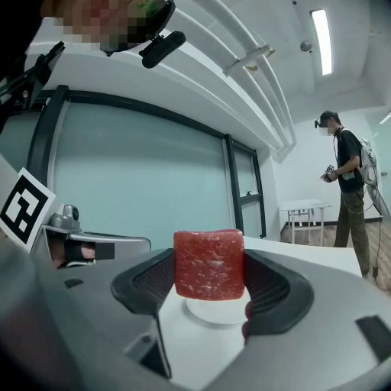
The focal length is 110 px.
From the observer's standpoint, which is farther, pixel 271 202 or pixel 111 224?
pixel 271 202

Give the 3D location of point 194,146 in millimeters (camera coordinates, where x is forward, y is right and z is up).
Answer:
(1115, -9, 496)

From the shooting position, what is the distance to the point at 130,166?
73.0cm

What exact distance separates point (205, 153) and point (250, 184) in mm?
1125

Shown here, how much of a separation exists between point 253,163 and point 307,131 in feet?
5.816

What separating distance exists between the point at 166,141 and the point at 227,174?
82.4 cm

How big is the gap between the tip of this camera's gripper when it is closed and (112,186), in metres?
0.766

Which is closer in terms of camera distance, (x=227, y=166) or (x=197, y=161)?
(x=197, y=161)

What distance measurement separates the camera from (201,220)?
1.112 m

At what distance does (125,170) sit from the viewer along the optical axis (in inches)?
28.00

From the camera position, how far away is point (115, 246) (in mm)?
119

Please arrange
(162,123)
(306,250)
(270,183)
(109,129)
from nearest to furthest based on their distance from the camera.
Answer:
(306,250), (109,129), (162,123), (270,183)

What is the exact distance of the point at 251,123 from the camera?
1410mm

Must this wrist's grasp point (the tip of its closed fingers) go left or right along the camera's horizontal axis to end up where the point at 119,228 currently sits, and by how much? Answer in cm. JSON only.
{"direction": "left", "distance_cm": 49.2}

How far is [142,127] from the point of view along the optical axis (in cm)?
78.5

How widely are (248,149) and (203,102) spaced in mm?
1218

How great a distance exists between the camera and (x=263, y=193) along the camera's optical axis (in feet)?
6.410

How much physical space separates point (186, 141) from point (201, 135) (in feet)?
0.808

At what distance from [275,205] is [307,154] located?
1.624 m

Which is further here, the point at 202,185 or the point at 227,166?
the point at 227,166

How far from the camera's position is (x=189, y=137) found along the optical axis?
1078 mm

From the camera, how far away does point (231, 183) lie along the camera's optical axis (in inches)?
54.73

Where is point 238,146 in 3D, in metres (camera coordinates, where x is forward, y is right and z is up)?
(1.532, 0.618, 0.721)

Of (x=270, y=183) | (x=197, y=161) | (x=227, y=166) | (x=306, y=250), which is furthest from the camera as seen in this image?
(x=270, y=183)

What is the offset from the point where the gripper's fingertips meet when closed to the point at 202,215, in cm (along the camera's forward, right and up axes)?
(101.7, 6.6, -14.7)

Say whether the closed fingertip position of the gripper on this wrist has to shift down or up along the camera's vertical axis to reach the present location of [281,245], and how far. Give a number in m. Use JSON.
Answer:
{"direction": "down", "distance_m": 0.178}

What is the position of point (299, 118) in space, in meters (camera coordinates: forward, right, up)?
(1.843, 2.493, 1.918)
